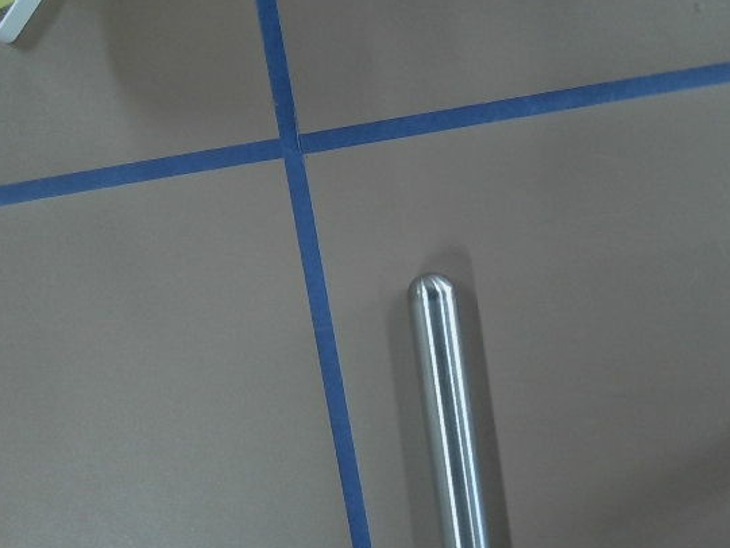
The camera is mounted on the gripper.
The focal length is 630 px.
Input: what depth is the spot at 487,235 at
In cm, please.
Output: 31.2cm
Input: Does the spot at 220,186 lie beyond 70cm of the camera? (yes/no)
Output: no
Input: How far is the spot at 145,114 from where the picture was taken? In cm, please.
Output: 31.2cm
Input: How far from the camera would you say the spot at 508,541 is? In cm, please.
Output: 32.4cm
